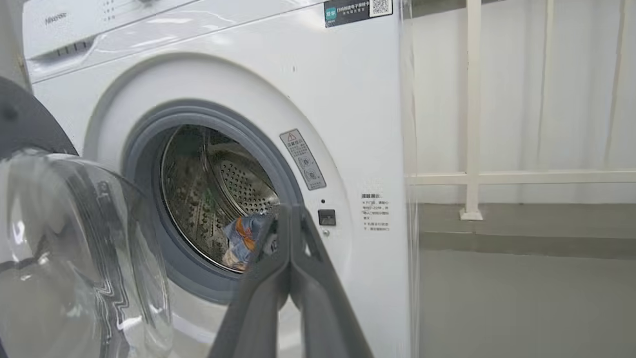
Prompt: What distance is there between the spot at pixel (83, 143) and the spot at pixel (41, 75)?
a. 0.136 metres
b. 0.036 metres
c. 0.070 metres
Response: a

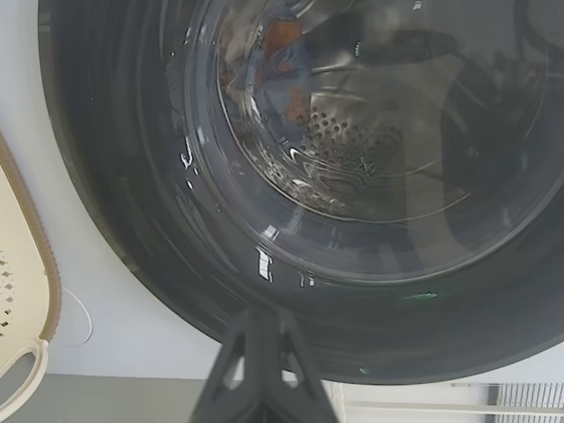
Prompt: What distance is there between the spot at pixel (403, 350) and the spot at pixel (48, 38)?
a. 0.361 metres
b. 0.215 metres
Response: a

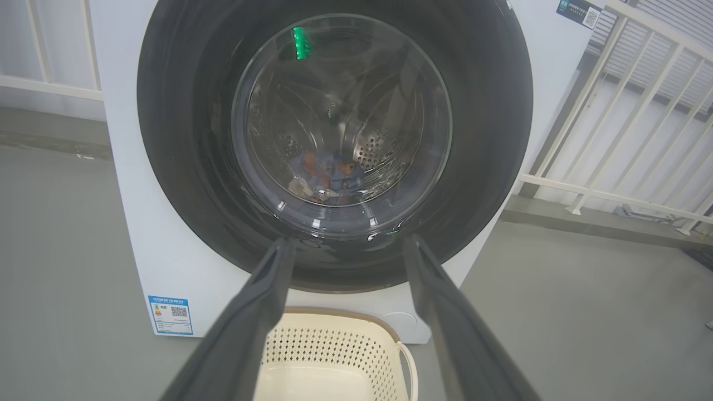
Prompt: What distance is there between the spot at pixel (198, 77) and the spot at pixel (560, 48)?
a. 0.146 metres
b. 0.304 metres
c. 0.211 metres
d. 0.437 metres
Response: d

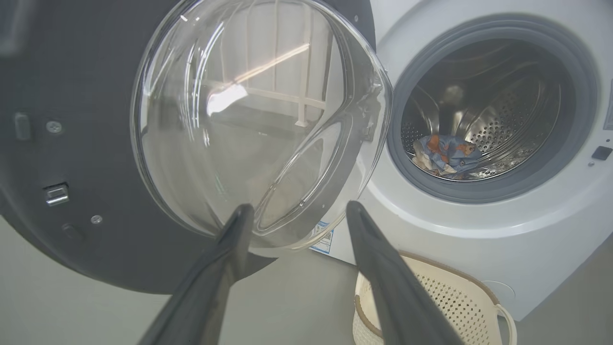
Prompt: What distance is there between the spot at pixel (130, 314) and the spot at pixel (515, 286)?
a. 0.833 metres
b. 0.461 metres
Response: a

